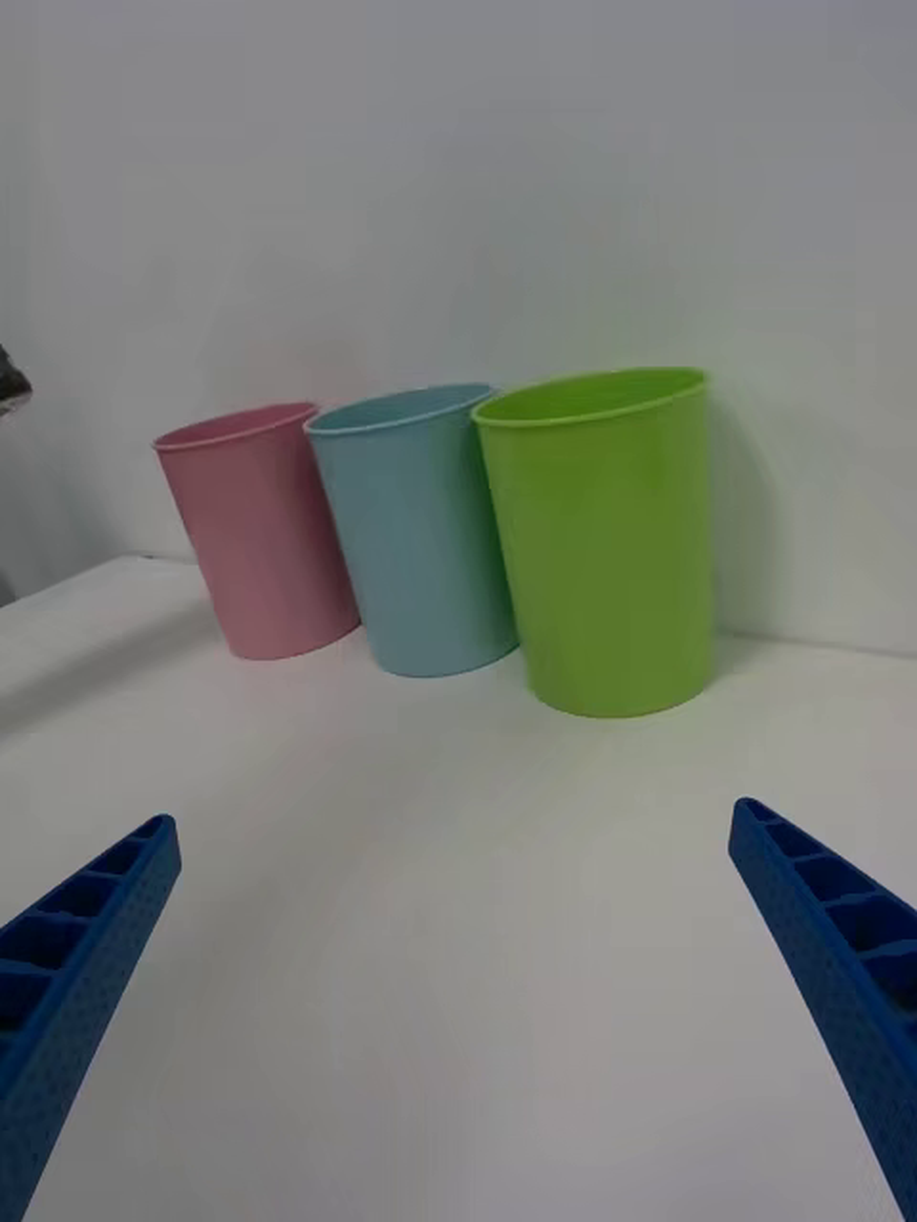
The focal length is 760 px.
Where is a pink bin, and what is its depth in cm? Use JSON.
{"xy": [256, 510], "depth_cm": 64.9}
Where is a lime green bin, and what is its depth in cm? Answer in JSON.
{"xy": [602, 516], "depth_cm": 45.8}
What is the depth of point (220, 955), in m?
0.418
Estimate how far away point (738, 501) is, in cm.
55.2
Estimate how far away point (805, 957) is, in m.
0.120
